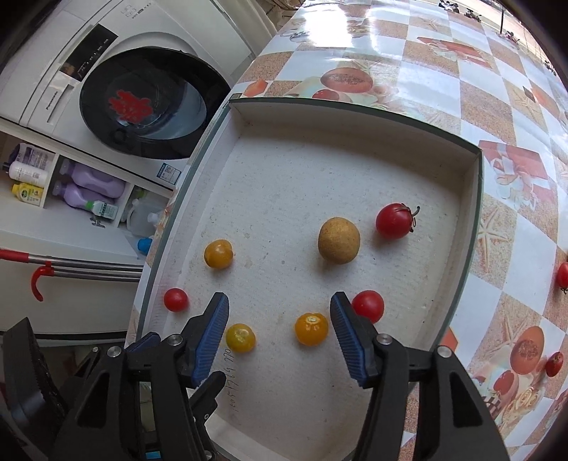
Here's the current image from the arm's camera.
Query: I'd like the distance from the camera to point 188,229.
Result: 0.19m
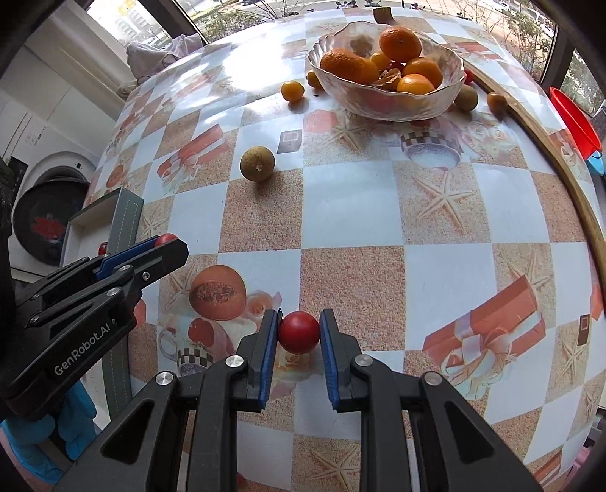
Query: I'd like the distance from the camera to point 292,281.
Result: 0.15m
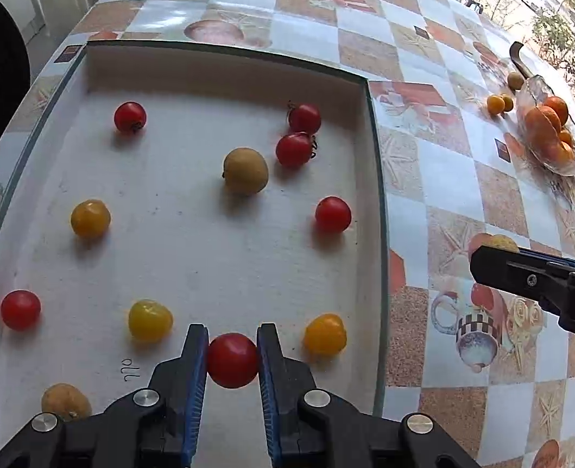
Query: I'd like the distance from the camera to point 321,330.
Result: 0.17m
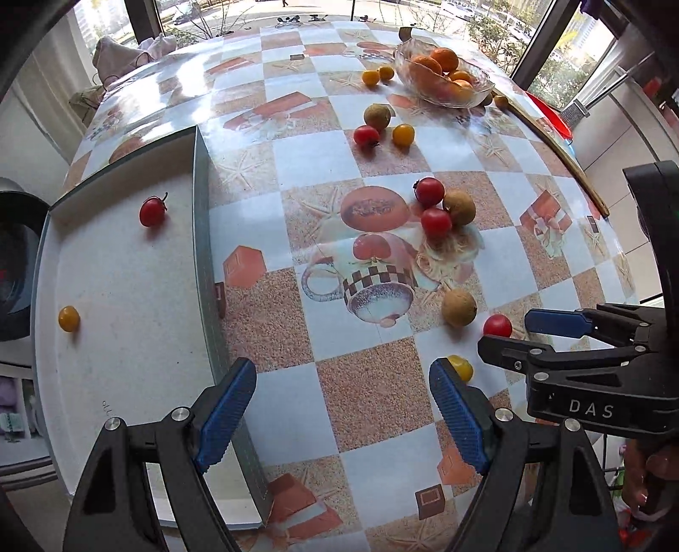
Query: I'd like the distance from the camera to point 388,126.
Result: 0.22m
